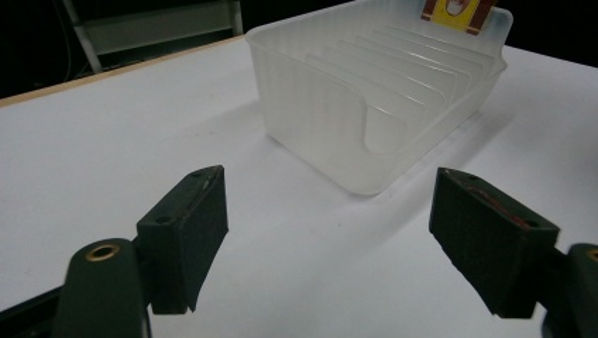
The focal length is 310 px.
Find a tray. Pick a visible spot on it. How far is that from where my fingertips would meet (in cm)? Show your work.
Where the fingertips would meet: at (325, 189), depth ≈ 11.4 cm
Tray: at (318, 90), depth ≈ 20.0 cm
Forward = object depth − fingertip depth = 20.0 − 11.4 = 8.6 cm
Right of the fingertips ≈ 0.3 cm
Down from the fingertips ≈ -5.9 cm
Distance = √(forward² + right² + down²) = √(8.6² + 0.3² + (-5.9)²) = 10.4 cm
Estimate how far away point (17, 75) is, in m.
1.232
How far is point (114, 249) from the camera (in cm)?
6.5
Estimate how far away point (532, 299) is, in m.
0.070
